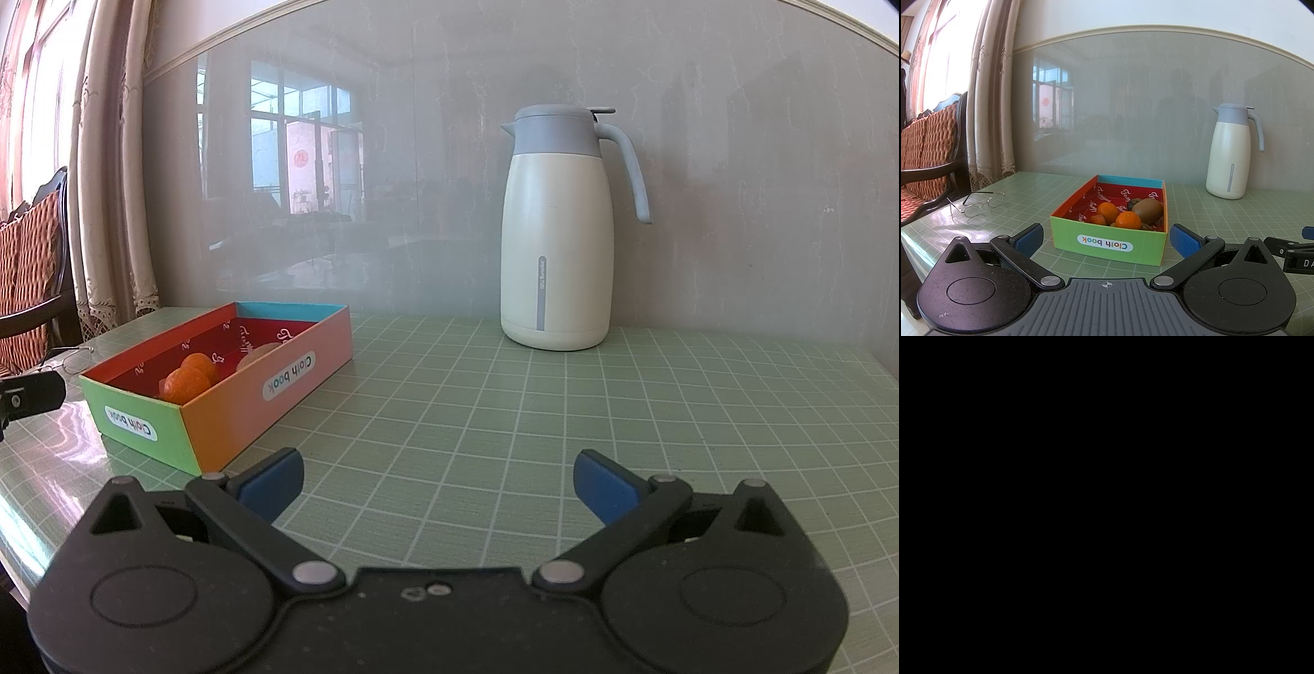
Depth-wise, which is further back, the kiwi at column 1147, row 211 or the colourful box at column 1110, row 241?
the kiwi
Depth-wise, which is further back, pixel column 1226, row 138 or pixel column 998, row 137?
pixel column 998, row 137
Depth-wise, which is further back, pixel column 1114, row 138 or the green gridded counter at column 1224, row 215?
pixel column 1114, row 138
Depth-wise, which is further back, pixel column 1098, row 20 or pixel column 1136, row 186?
pixel column 1098, row 20
